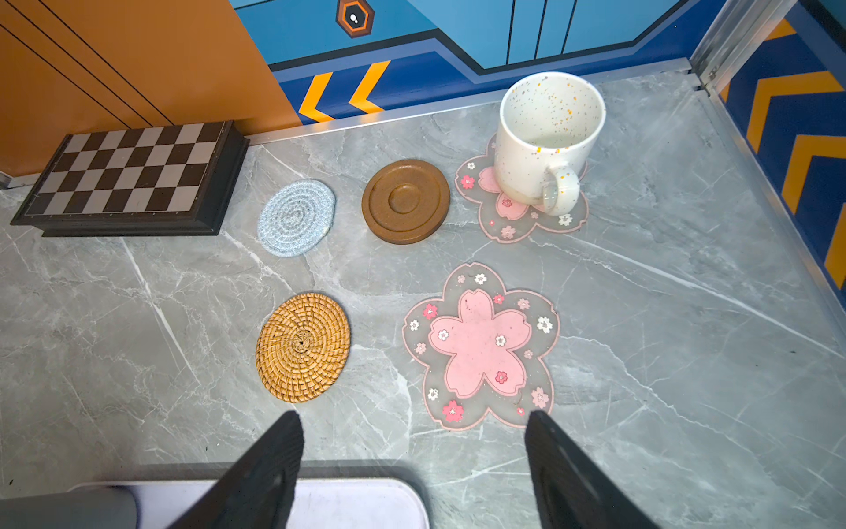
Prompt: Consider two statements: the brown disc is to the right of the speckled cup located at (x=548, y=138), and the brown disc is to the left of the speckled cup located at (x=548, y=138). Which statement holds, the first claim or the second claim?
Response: The second claim.

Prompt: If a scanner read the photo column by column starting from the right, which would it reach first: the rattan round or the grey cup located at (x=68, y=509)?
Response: The rattan round.

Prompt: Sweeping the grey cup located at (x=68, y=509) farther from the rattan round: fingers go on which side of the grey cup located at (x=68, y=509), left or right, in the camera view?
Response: Right.

